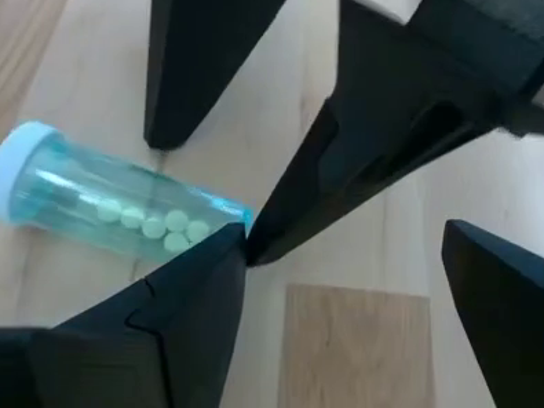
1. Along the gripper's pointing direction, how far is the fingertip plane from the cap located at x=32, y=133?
Estimated 16 mm.
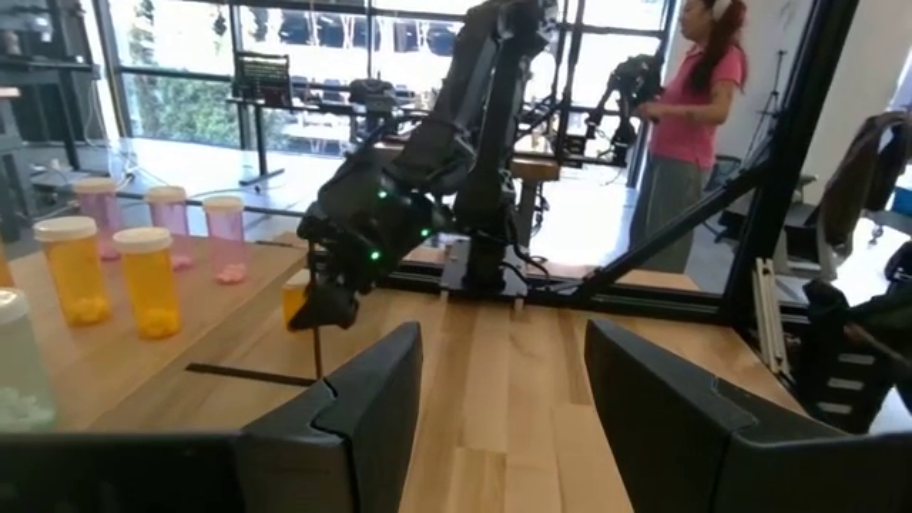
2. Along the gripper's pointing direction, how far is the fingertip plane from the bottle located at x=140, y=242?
Estimated 134 mm.
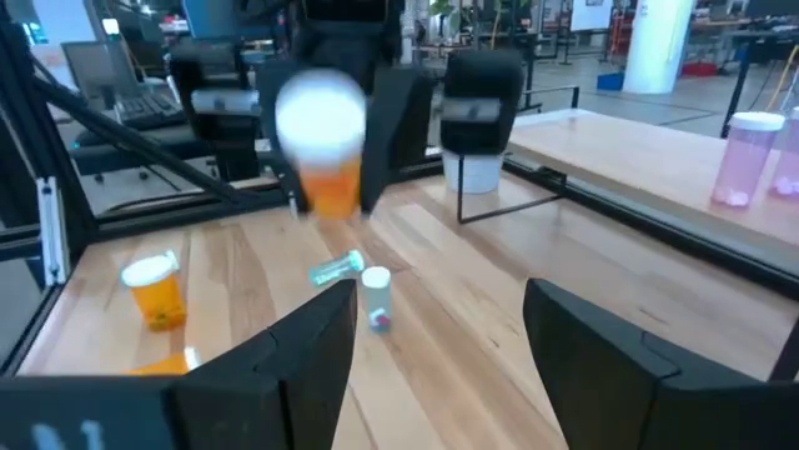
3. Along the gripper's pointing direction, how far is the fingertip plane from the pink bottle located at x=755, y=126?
Estimated 175 mm.
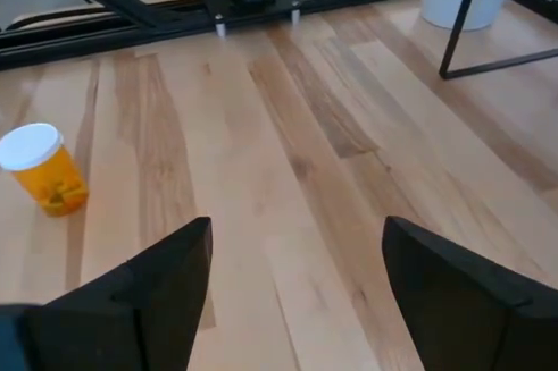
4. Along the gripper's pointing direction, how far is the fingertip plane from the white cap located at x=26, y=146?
Estimated 159 mm.
